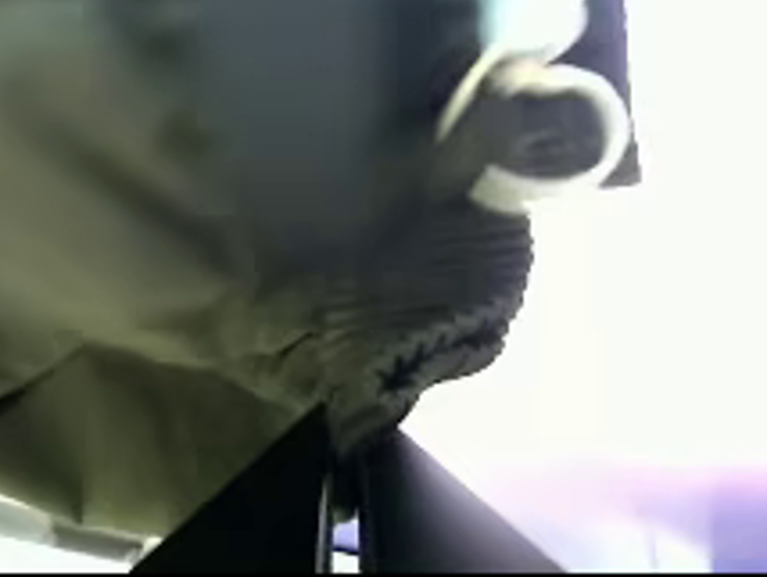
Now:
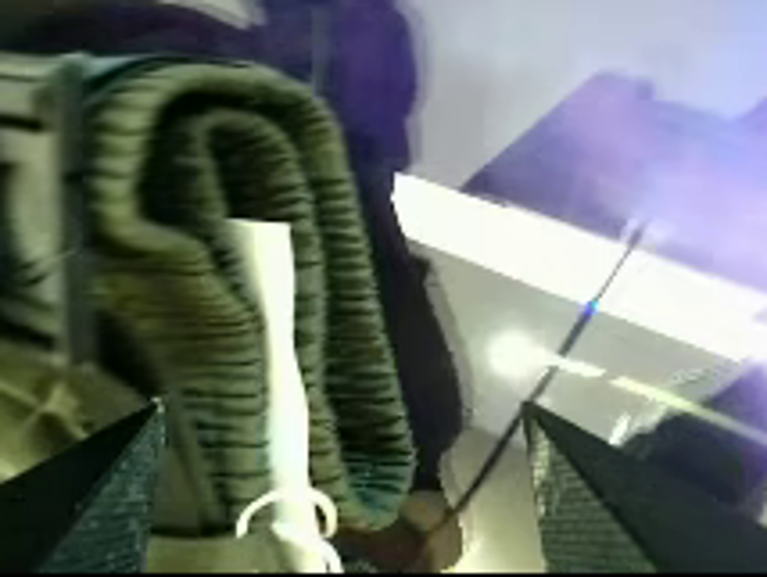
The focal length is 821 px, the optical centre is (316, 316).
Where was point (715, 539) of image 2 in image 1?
on the gripper
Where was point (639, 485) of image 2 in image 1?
on the gripper
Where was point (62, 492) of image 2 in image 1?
on the gripper
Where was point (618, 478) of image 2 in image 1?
on the gripper
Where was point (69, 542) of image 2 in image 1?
on the gripper
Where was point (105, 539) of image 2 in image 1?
on the gripper
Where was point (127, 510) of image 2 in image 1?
on the gripper
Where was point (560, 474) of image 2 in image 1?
on the gripper
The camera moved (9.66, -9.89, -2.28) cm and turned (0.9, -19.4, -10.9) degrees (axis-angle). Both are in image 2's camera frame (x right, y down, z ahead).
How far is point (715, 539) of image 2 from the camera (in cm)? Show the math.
Match in image 1: it moves with the camera, so can't triangulate
Estimated depth ≈ 11.0 cm
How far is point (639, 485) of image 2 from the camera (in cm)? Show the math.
Match in image 1: it moves with the camera, so can't triangulate
Estimated depth ≈ 12.7 cm
